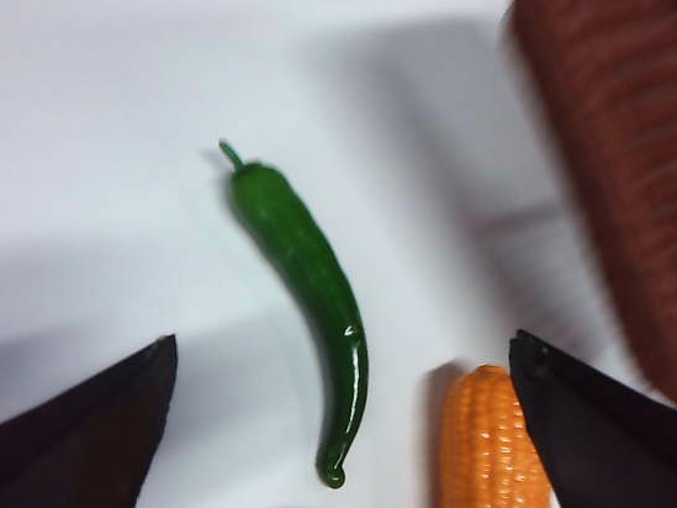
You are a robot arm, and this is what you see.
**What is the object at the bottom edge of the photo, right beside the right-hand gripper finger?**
An orange corn cob

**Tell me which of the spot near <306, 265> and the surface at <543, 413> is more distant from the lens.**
the spot near <306, 265>

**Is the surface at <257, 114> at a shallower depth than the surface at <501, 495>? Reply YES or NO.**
NO

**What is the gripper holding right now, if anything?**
Nothing

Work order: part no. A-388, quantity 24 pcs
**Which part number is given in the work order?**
A-388

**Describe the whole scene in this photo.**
A shiny green chili pepper lies on a white surface between two dark gripper fingers. An orange corn cob is partly hidden by the right finger, and a blurry reddish-brown object with a ribbed, woven look fills the upper right.

